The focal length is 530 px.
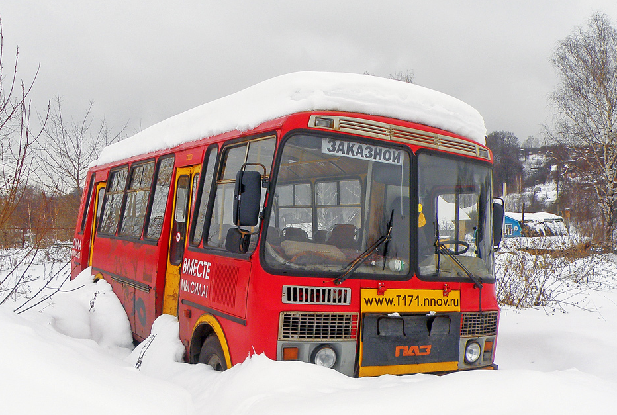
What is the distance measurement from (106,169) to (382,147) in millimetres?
6363

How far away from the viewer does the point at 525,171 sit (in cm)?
5769

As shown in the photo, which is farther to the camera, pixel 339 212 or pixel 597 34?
pixel 597 34

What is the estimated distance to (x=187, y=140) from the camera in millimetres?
5809

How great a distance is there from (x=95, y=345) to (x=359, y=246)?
3567 millimetres

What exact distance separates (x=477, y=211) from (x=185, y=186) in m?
3.08

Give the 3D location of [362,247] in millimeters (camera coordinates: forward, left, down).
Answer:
(3864, -397, 296)

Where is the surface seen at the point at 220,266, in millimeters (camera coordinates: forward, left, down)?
(4372, 726, 484)

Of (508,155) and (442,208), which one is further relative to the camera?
(508,155)

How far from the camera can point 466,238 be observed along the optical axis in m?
4.42

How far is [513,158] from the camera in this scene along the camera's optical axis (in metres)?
44.2

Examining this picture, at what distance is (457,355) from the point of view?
4205 millimetres

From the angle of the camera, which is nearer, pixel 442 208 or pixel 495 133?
pixel 442 208

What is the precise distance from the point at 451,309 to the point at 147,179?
4.28m

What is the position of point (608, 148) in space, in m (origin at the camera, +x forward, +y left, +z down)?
(23.65, -13.74, -2.69)

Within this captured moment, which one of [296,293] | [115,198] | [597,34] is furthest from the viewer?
[597,34]

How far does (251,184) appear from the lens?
3.61 meters

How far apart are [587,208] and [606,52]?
8759 millimetres

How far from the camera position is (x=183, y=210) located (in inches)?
225

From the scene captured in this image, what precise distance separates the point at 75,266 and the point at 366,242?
25.7ft

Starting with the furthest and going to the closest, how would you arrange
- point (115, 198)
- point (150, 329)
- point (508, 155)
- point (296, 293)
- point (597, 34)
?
point (508, 155)
point (597, 34)
point (115, 198)
point (150, 329)
point (296, 293)

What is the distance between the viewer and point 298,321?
3.67m

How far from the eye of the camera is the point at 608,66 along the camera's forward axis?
23056 millimetres
